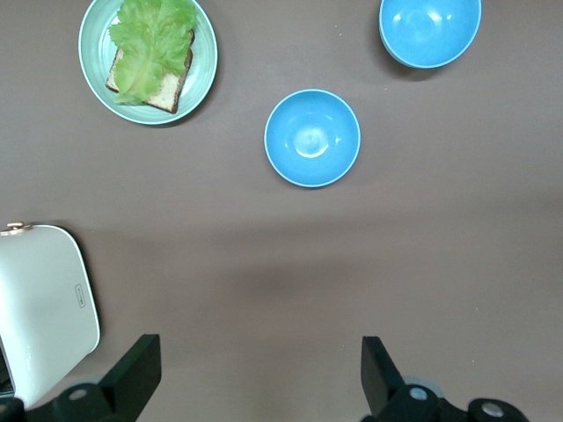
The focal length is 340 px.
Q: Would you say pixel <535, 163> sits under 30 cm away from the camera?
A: No
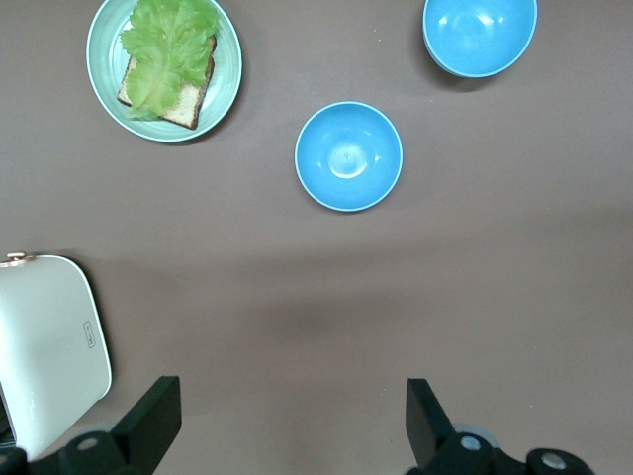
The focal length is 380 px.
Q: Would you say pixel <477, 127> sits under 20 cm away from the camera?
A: No
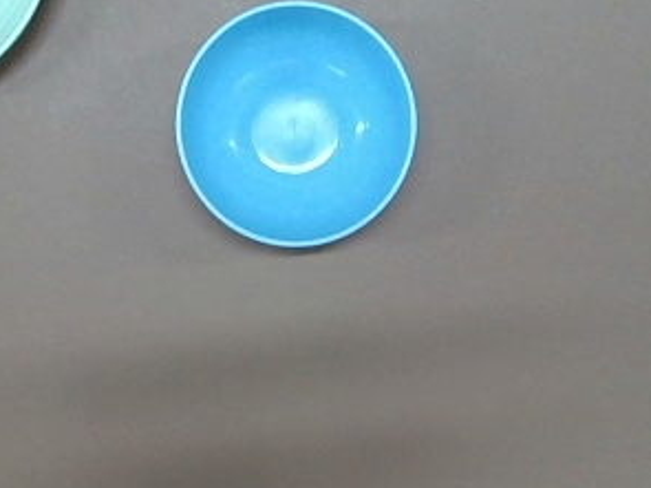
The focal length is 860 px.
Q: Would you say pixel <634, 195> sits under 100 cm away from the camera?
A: Yes
